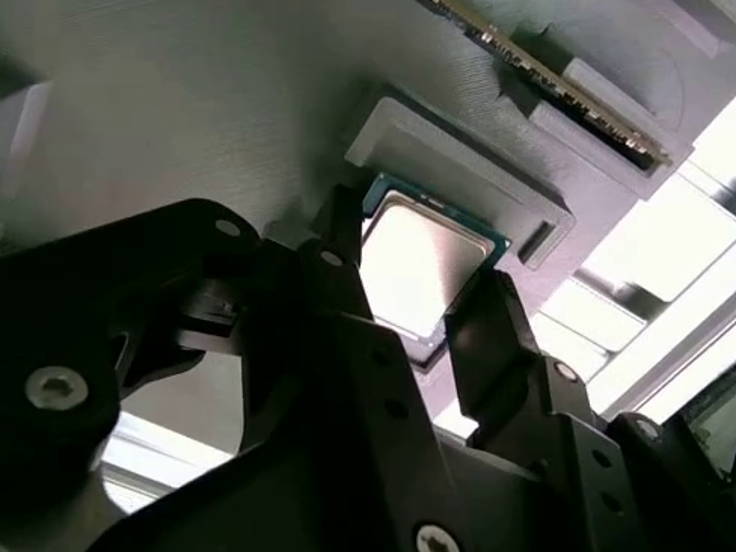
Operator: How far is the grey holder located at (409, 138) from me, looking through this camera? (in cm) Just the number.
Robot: 13.8
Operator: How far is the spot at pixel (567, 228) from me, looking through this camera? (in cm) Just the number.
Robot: 14.9
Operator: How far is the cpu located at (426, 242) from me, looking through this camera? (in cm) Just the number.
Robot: 14.4
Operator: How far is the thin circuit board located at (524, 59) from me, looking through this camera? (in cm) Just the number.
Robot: 11.5
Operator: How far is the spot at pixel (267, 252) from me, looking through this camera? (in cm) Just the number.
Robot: 11.6
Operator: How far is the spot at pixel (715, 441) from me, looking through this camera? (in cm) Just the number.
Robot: 118.4
